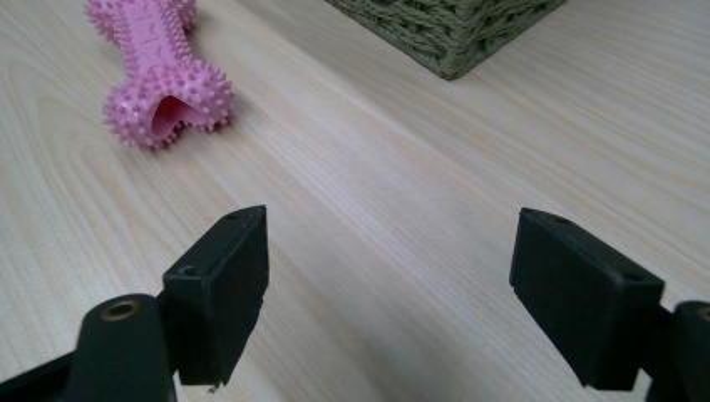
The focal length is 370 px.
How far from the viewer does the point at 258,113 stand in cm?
19.2

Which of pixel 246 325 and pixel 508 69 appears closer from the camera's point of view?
pixel 246 325

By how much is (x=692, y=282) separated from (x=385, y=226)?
4.83 inches

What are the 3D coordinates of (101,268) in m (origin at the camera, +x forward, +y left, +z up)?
(0.150, 0.105, -0.028)

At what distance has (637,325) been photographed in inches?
2.52

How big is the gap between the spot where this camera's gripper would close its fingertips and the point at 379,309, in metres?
0.045

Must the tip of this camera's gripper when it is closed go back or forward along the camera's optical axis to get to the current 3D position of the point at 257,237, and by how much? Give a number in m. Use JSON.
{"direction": "back", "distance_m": 0.027}

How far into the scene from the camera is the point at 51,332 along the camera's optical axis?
0.138 metres

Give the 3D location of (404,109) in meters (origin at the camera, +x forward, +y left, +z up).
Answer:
(0.192, -0.026, 0.048)

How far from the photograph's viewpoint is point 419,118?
188 mm

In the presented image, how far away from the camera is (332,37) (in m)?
0.222

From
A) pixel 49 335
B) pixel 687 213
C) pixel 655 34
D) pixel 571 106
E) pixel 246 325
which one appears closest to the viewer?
pixel 246 325

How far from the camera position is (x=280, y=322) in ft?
0.454

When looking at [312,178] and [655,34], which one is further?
[655,34]

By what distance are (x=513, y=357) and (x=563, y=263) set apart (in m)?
0.070

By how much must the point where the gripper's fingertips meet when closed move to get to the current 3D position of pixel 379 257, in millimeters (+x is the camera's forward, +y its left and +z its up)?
(38, -1, -17)

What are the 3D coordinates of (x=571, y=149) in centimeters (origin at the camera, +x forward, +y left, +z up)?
(17.7, -10.6, 2.5)

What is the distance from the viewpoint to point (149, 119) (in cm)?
16.1

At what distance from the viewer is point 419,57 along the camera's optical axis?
0.206m

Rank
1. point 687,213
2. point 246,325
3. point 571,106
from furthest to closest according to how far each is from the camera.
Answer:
point 571,106 → point 687,213 → point 246,325

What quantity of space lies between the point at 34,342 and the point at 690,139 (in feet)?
0.989

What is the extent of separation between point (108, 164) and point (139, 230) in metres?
0.044

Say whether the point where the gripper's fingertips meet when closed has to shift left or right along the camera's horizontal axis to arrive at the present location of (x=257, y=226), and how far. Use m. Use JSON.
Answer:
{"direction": "left", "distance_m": 0.032}

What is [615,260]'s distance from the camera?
6.8cm

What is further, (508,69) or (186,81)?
(508,69)

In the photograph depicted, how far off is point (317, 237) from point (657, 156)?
0.167 meters

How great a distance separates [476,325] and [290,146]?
0.380 feet
